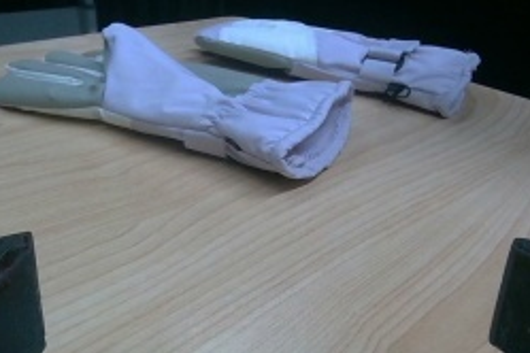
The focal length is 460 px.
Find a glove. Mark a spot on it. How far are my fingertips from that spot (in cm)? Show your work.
Where the fingertips would meet: pixel (263, 267), depth ~ 11.4 cm
Glove: pixel (420, 73), depth ~ 35.7 cm
Ahead = object depth - fingertip depth = 35.7 - 11.4 = 24.3 cm
Right of the fingertips ~ 14.3 cm
Down from the fingertips ~ -13.4 cm
Distance = sqrt(ahead**2 + right**2 + down**2) = sqrt(24.3**2 + 14.3**2 + (-13.4)**2) = 31.2 cm
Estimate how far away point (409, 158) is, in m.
0.30
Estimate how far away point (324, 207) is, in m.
0.25
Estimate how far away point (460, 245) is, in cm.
22.4
